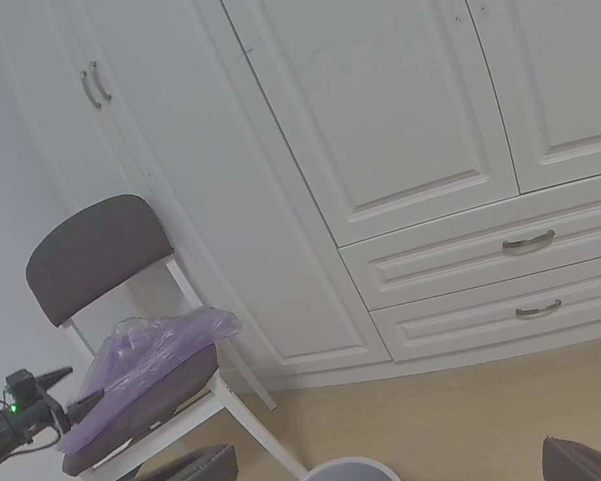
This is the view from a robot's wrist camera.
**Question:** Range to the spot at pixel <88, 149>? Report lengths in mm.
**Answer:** It's about 876 mm away.

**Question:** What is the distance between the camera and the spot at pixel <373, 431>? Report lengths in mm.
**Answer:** Close to 759 mm.

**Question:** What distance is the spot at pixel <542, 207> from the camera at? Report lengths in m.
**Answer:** It's 0.533 m away.

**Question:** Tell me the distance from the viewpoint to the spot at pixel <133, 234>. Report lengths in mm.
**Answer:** Approximately 835 mm.

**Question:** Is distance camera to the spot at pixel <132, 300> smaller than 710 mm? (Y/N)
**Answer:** N

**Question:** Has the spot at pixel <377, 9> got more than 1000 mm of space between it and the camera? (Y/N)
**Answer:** N

